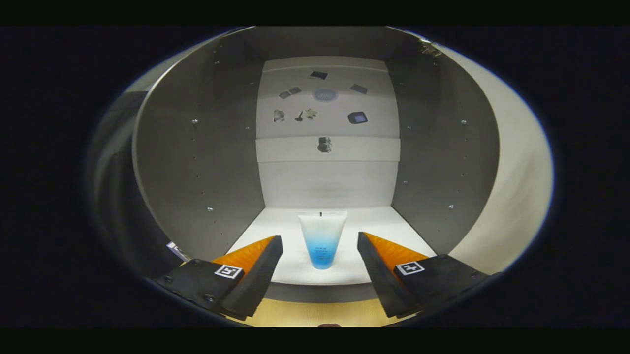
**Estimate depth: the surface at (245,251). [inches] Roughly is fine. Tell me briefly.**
The surface at (245,251) has a depth from the camera of 5 inches.

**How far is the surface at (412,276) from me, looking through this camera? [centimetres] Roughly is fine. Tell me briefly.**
Seen from the camera, the surface at (412,276) lies at a depth of 7 centimetres.

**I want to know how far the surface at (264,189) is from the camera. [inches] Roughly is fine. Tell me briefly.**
The z-distance from the camera to the surface at (264,189) is 19 inches.

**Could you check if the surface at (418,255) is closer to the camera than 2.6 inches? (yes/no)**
no

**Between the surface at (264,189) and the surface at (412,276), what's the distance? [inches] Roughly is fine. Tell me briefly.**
The distance separating the surface at (264,189) and the surface at (412,276) is roughly 18 inches.

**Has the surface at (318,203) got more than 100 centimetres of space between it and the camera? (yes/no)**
no

